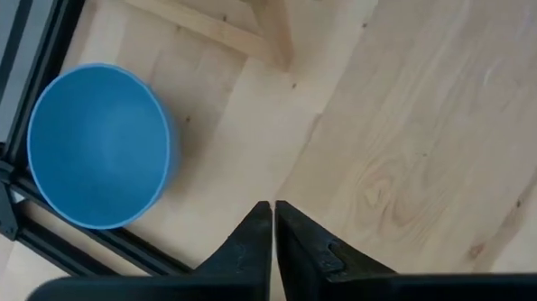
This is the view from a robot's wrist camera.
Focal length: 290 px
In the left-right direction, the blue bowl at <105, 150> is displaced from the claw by 17 cm left.
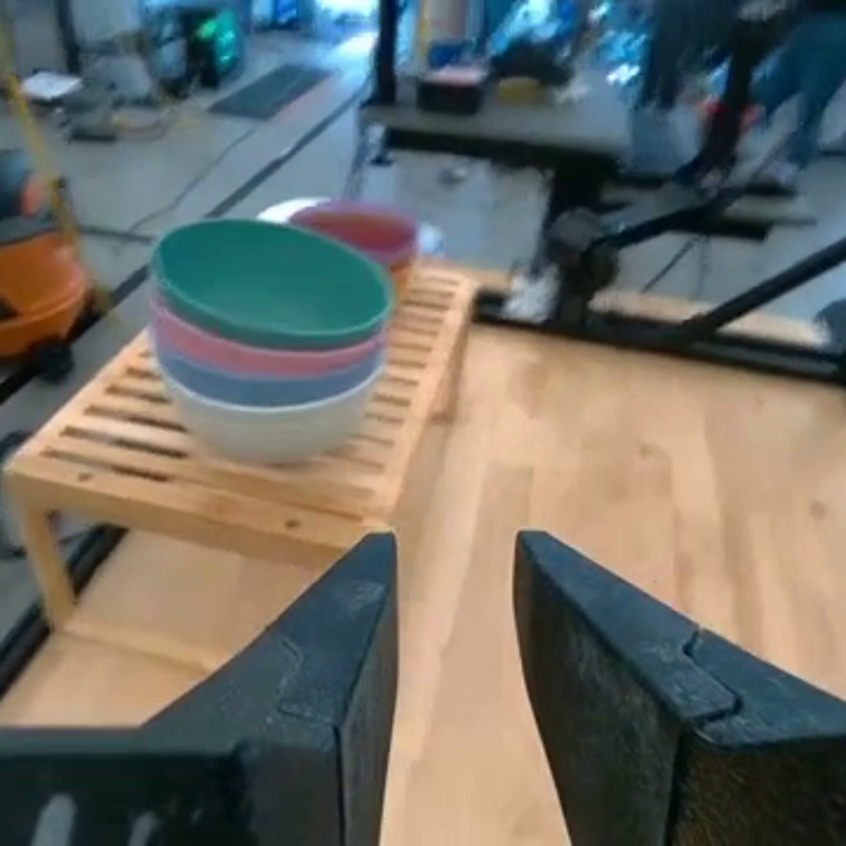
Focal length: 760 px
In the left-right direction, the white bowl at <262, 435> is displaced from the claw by 9 cm left.
